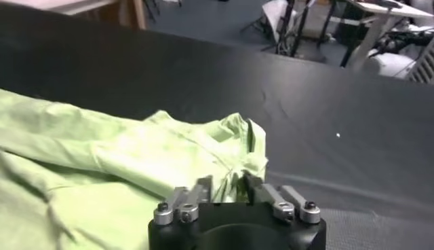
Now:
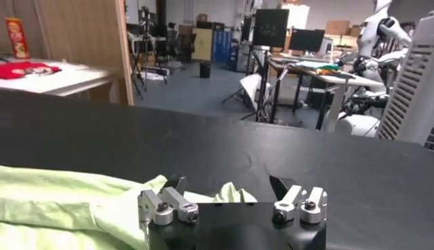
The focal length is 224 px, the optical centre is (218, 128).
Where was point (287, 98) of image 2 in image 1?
[314, 29]
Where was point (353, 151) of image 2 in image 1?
[379, 94]
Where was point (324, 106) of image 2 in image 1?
[354, 42]
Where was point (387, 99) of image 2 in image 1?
[433, 35]
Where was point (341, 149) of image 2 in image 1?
[366, 90]
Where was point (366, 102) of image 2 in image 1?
[406, 39]
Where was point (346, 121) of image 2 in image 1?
[376, 60]
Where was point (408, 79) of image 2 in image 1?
out of view
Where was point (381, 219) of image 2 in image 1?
[393, 165]
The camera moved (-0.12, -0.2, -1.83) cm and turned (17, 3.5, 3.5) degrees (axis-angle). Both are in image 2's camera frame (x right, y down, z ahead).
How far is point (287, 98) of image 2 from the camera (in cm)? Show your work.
Match in image 1: (314, 29)
Lens distortion: small
Without the rotation = (314, 29) rotated by (-17, -3.5, -3.5) degrees = (288, 98)
Parallax in x = 288 - 287 = 1 px, too small to triangulate
Depth by eye ≈ 365.6 cm
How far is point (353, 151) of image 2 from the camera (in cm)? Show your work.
Match in image 1: (379, 94)
Lens distortion: small
Without the rotation = (379, 94) rotated by (-17, -3.5, -3.5) degrees = (358, 152)
Parallax in x = 358 - 353 = 5 px, too small to triangulate
Depth by eye ≈ 48.7 cm
